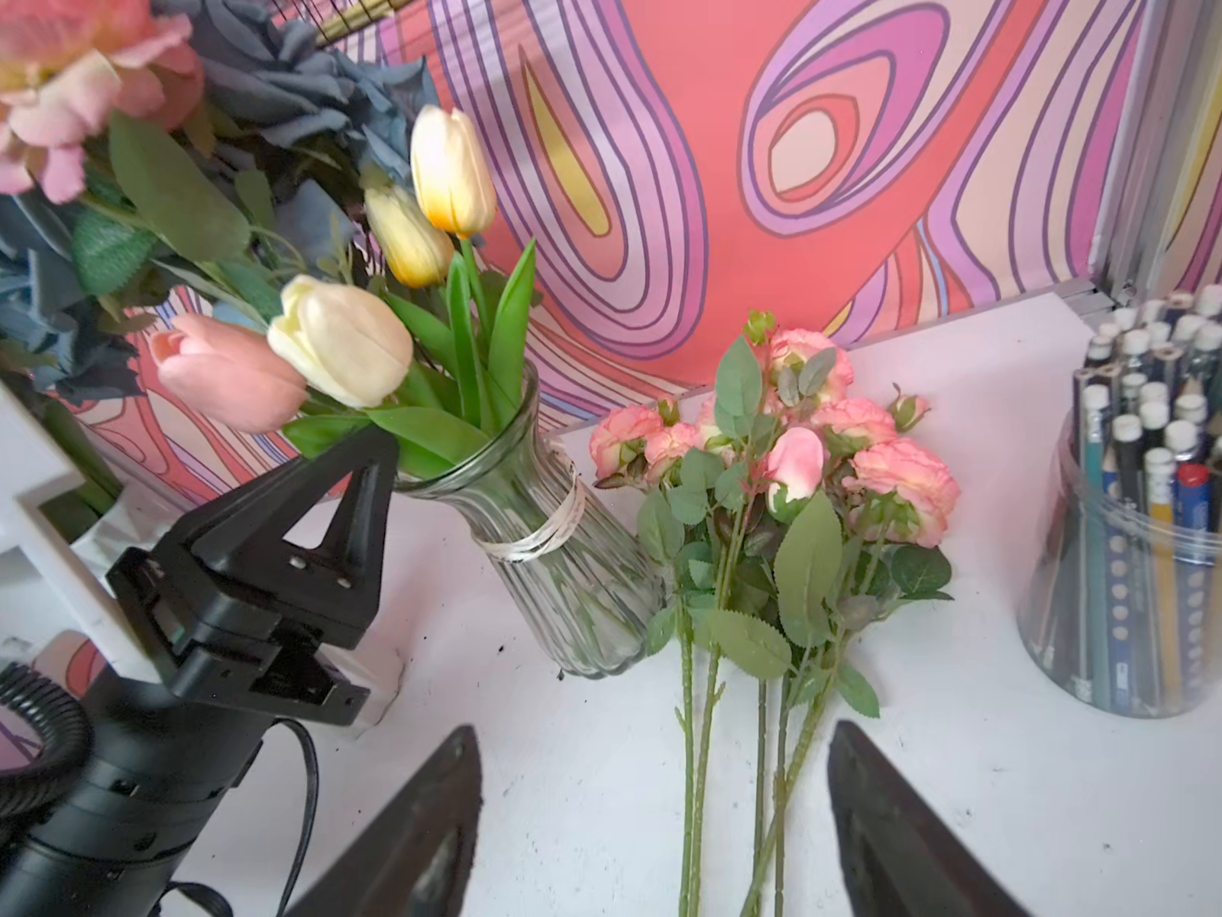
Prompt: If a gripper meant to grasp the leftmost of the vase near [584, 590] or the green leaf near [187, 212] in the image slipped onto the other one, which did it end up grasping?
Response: The vase.

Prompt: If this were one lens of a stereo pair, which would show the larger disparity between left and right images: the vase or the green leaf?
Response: The green leaf.

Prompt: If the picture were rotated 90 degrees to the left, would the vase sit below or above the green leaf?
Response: Above.

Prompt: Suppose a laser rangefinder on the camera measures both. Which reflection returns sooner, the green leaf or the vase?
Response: The green leaf.

